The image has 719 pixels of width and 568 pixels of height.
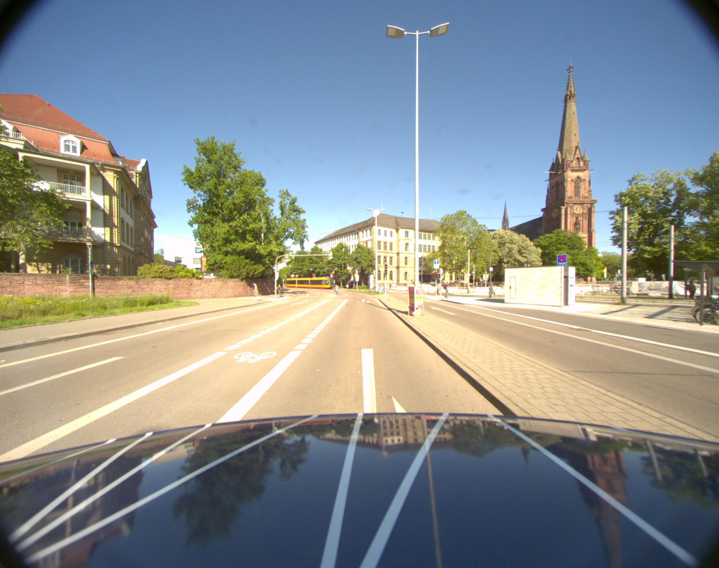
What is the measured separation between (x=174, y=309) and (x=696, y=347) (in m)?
23.3

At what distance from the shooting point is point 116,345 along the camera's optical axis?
7.76 metres

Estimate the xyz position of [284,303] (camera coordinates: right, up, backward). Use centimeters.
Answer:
(-700, -156, -2307)

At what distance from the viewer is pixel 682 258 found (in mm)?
38304

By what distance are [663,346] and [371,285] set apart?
2437 inches

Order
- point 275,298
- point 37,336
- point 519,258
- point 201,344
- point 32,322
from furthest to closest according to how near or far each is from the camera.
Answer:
point 519,258 → point 275,298 → point 32,322 → point 37,336 → point 201,344

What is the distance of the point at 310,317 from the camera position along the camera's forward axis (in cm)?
1347

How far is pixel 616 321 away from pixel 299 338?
44.3ft

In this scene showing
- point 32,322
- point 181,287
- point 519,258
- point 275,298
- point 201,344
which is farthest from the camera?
point 519,258

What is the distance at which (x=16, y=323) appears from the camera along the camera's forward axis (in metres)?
10.2

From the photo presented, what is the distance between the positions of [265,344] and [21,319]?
1181 cm

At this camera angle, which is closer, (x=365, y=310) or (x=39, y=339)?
(x=39, y=339)

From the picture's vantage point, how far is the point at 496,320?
11622mm

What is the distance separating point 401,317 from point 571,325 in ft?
22.7

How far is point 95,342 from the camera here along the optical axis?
822 cm

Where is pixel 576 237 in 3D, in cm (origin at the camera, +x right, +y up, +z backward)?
(6691, 1514, -7834)

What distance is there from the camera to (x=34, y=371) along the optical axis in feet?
17.9

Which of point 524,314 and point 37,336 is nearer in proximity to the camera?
point 37,336

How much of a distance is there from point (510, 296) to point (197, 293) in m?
29.3

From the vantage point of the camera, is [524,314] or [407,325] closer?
[407,325]

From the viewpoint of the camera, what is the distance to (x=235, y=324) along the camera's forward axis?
37.6 ft

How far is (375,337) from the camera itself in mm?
7821

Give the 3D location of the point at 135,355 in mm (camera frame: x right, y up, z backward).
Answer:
(-5779, -1764, -6466)
